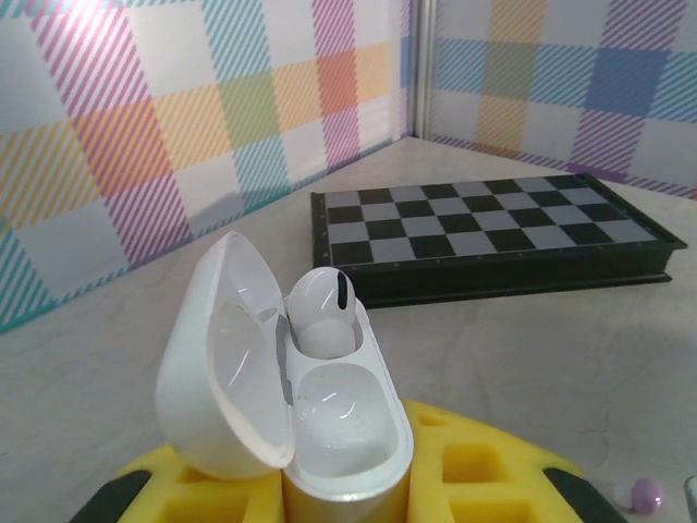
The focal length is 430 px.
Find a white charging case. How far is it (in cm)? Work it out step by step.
Pixel: (251, 408)
Edges: (171, 334), (408, 421)
Span in pixels = √((408 − 171)² + (421 − 334)²) = 252 px
Actual span ≈ 4.0 cm
Distance = focal length × actual span / span in pixels = 430 × 4.0 / 252 = 6.8 cm
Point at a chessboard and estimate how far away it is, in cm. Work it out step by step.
Pixel: (417, 244)
Edges: (314, 252), (660, 226)
Span in pixels = √((660 − 314)² + (252 − 226)²) = 347 px
Actual span ≈ 35.3 cm
Distance = focal length × actual span / span in pixels = 430 × 35.3 / 347 = 43.7 cm
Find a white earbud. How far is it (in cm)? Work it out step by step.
Pixel: (320, 304)
Edges: (289, 313), (354, 312)
Span in pixels = √((354 − 289)² + (313 − 312)²) = 65 px
Actual span ≈ 1.4 cm
Distance = focal length × actual span / span in pixels = 430 × 1.4 / 65 = 9.3 cm
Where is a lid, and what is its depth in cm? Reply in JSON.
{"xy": [229, 353], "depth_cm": 6.5}
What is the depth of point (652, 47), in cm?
58.0
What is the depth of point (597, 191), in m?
0.504
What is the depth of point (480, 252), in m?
0.412
